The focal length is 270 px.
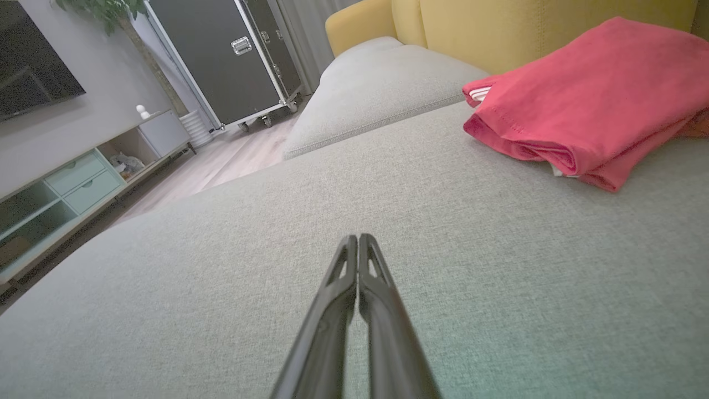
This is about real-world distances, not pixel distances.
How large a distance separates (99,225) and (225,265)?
251.4cm

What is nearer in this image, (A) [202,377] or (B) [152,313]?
(A) [202,377]

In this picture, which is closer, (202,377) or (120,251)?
(202,377)

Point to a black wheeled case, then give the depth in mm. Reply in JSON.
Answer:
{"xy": [233, 61], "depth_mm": 2320}

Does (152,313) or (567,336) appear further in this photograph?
(152,313)

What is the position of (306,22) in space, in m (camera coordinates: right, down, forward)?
(-0.560, -2.273, 3.077)

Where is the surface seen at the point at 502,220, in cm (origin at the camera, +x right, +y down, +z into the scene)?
(10.5, 0.0, 19.2)

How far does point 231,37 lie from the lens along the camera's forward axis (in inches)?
87.29

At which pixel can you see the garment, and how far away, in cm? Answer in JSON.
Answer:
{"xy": [587, 105], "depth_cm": 19.9}

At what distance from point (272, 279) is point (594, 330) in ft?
0.69

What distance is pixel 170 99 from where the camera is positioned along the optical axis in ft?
9.73

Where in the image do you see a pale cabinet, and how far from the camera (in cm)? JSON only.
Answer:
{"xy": [67, 188], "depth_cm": 168.3}

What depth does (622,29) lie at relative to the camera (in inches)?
9.32

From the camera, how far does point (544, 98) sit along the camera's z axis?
0.729 feet

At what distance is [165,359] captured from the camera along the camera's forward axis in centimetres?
20.3

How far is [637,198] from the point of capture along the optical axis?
0.17 meters

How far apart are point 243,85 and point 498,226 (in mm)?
2791

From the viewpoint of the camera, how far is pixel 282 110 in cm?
282.2

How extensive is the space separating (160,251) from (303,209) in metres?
0.20

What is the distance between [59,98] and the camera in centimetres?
195.4
